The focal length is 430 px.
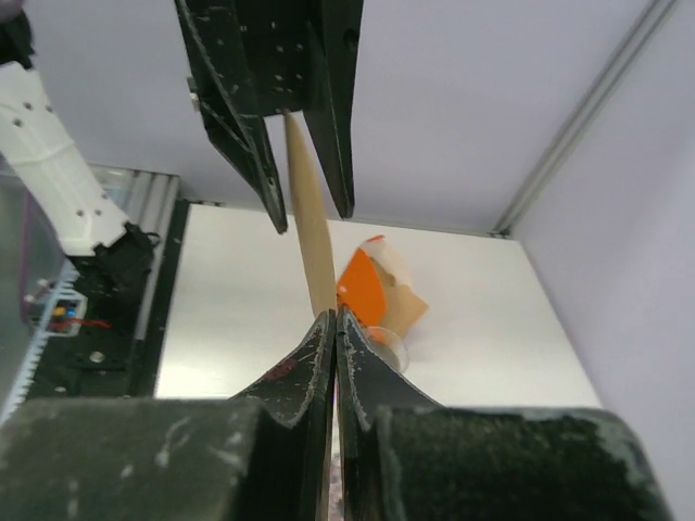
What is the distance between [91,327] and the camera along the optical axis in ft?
1.861

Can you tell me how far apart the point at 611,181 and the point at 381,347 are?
529mm

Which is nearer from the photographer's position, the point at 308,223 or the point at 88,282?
the point at 308,223

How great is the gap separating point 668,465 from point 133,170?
1.000 meters

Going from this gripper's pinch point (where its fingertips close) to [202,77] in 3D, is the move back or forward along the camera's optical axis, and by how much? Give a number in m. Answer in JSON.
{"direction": "forward", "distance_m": 0.052}

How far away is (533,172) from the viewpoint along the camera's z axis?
90.1cm

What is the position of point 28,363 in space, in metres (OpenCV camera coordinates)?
(-0.396, 0.123, 0.523)

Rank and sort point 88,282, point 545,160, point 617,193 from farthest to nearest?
point 545,160 → point 617,193 → point 88,282

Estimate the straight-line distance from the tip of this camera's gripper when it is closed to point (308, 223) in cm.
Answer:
4.1

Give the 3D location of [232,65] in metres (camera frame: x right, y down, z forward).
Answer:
(-0.048, -0.083, 0.176)

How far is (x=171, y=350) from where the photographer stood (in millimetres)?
587

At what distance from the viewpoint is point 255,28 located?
7.65 inches

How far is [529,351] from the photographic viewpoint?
29.74 inches

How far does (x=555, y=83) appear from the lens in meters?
0.758

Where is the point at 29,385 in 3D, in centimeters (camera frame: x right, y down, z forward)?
(-38.0, 14.6, 50.4)

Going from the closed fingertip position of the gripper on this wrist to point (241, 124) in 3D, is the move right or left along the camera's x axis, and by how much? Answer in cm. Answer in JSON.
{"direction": "left", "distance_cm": 4.2}

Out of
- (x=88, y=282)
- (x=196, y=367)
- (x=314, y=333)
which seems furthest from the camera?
(x=196, y=367)

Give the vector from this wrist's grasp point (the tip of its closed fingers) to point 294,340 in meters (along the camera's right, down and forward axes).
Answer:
(-0.076, 0.096, 0.498)

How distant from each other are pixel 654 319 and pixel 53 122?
83.3 centimetres

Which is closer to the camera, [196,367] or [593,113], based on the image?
[196,367]

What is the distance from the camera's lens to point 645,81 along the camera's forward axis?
696 mm

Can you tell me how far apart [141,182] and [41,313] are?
0.304 m

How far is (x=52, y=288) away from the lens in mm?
598

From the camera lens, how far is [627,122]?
724 mm

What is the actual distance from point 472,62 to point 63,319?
741 millimetres

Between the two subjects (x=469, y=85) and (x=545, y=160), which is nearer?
(x=469, y=85)

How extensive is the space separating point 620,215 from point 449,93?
1.190 feet
